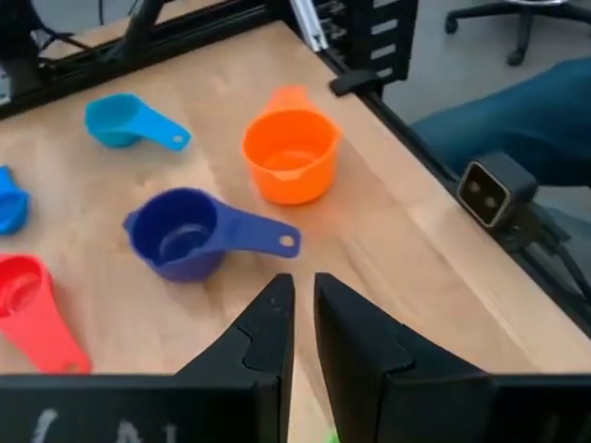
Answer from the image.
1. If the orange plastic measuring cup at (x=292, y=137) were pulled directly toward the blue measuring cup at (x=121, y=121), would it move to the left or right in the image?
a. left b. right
a. left
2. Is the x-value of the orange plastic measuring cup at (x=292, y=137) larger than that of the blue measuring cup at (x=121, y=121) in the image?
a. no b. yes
b. yes
